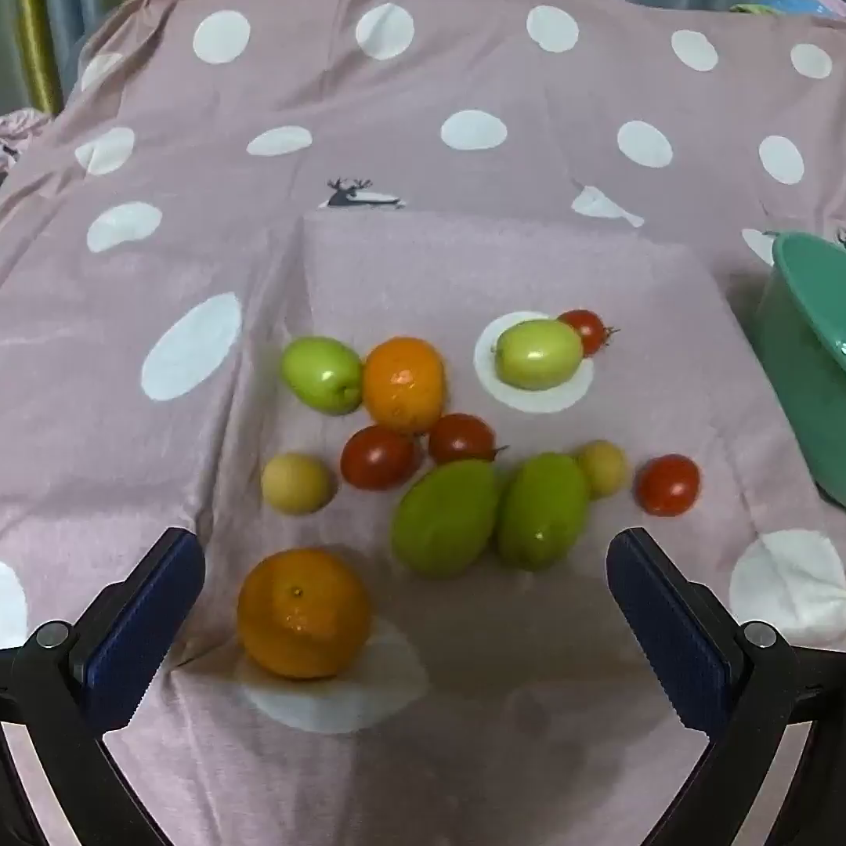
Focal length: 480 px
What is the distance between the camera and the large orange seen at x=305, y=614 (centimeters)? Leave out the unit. 13.4
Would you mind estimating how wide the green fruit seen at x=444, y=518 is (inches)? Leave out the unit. 1.4
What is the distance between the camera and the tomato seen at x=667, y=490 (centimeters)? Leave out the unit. 18.7
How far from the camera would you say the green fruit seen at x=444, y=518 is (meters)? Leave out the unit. 0.167
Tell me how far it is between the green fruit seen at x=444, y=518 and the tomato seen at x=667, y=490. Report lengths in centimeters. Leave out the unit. 10.3
